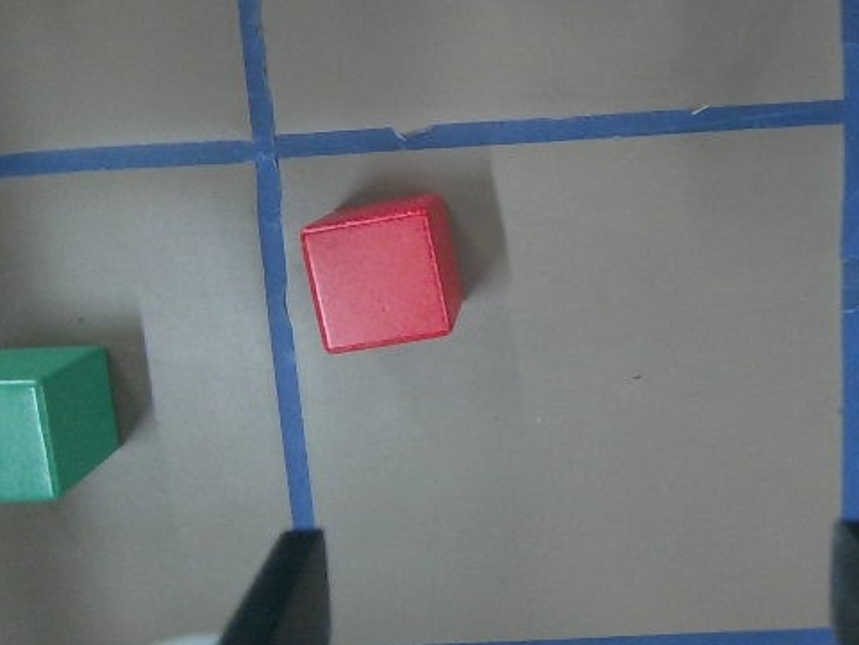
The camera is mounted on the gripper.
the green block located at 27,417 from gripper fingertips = 253 millimetres
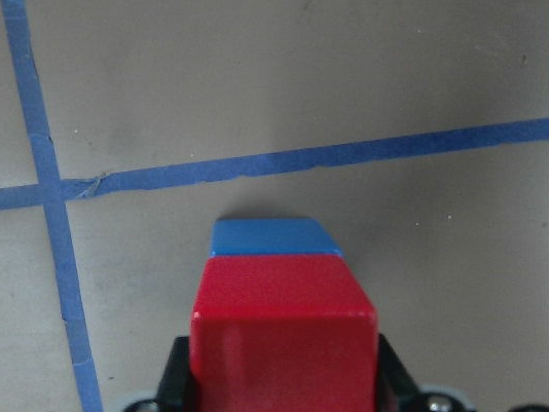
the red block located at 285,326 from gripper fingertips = 34 millimetres
